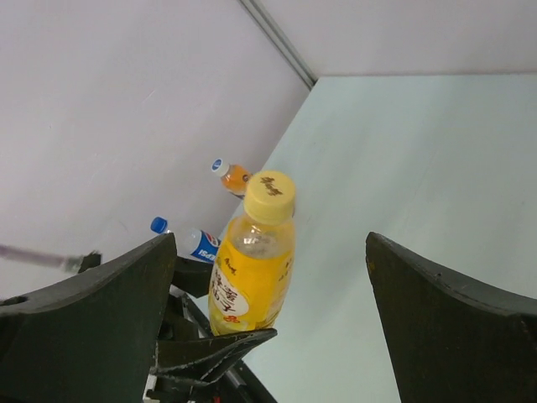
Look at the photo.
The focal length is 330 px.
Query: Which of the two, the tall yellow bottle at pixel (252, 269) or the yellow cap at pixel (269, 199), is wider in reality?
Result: The tall yellow bottle.
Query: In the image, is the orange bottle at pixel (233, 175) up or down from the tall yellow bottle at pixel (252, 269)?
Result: Up.
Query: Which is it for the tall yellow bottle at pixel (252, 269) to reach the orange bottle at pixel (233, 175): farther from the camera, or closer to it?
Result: Farther.
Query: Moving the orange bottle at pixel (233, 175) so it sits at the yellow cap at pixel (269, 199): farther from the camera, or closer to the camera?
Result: Closer.
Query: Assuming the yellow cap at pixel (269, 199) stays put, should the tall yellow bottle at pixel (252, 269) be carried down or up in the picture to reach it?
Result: Up.
